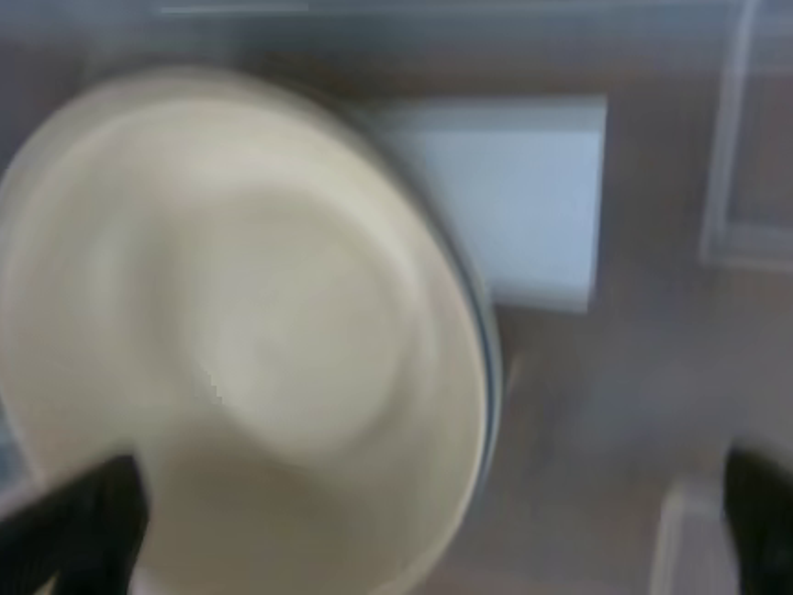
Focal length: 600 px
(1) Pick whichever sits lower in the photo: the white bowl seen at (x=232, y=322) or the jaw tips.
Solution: The jaw tips.
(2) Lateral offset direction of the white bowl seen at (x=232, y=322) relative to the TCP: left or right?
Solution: Left.
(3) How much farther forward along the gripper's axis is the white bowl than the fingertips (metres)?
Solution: About 0.160 m.
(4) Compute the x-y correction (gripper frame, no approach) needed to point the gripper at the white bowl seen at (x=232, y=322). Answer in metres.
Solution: 0.086 m to the left and 0.065 m down.
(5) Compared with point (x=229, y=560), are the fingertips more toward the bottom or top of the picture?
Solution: Top.
